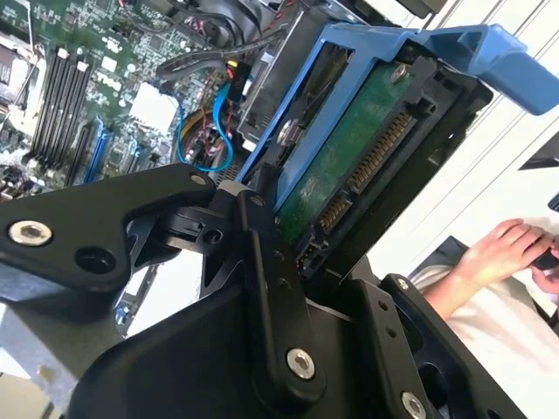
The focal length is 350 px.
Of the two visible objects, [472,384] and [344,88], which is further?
[344,88]

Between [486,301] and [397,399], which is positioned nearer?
[397,399]

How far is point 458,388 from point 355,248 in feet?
0.148

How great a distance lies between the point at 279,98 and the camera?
26.3 cm

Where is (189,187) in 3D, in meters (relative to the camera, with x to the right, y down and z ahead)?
(-0.027, -0.006, 0.105)

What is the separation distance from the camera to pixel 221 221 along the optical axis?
0.350 feet

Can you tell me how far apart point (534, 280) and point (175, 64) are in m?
0.751

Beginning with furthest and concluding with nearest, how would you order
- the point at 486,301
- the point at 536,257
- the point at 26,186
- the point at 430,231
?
the point at 486,301
the point at 536,257
the point at 430,231
the point at 26,186

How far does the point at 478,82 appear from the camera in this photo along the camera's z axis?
8.1 centimetres

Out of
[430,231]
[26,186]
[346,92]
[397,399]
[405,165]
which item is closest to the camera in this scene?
[397,399]

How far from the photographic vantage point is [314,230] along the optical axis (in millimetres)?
107

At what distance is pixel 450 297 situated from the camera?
69.6cm

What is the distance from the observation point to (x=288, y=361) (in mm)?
64

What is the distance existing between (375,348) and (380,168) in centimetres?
4.7

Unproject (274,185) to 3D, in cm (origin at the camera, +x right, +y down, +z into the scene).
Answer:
(-0.1, -0.9, 14.0)

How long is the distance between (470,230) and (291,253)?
636mm

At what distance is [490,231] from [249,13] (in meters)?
0.564

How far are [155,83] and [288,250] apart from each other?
0.351m

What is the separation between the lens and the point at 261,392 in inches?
2.45

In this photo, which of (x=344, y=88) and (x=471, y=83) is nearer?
(x=471, y=83)

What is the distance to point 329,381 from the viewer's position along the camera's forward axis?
2.94 inches

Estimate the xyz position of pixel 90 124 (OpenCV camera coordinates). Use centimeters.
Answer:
(-22.2, -9.9, 40.5)

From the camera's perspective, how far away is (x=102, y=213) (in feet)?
0.253
